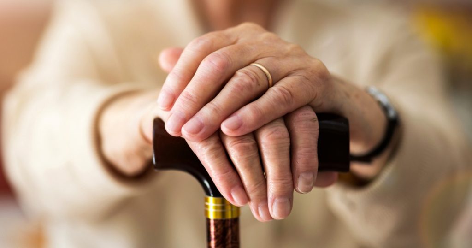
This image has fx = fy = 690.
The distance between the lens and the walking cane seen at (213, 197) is 0.460m.
